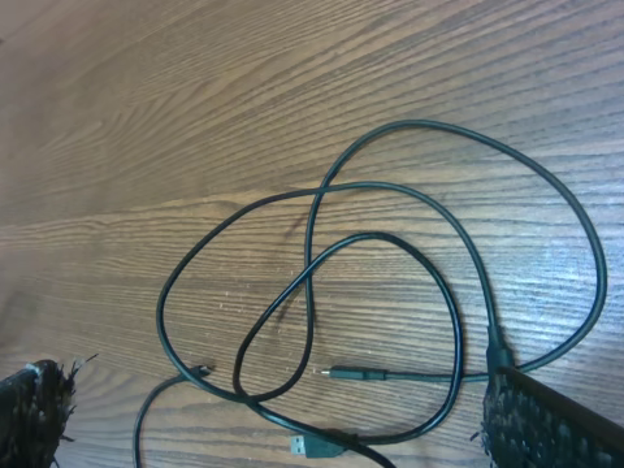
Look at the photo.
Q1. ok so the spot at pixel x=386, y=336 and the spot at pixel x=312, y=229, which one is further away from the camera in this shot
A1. Farther: the spot at pixel x=312, y=229

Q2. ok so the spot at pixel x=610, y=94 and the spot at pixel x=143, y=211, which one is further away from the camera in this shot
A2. Farther: the spot at pixel x=143, y=211

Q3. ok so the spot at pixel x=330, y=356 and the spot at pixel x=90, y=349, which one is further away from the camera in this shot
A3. Farther: the spot at pixel x=90, y=349

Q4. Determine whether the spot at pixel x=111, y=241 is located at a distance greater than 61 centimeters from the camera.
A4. No

